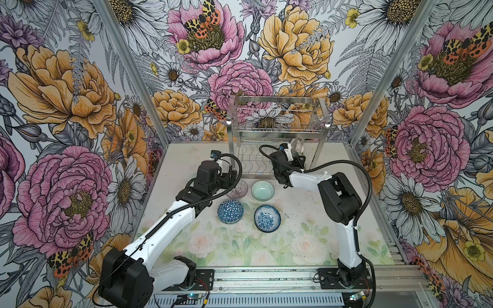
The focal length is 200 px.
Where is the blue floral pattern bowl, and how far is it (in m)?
(267, 219), 0.880 m
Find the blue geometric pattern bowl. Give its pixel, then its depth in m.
(230, 211), 0.907 m
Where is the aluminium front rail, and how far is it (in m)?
(230, 279), 0.766 m
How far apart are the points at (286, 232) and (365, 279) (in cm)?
33.4
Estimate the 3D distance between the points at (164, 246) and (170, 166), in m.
0.698
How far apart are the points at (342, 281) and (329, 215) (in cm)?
32.1
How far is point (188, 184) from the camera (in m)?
0.620
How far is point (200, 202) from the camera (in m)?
0.540
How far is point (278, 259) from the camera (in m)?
0.803
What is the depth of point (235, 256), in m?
0.810
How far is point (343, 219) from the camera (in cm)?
56.8
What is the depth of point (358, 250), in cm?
62.0
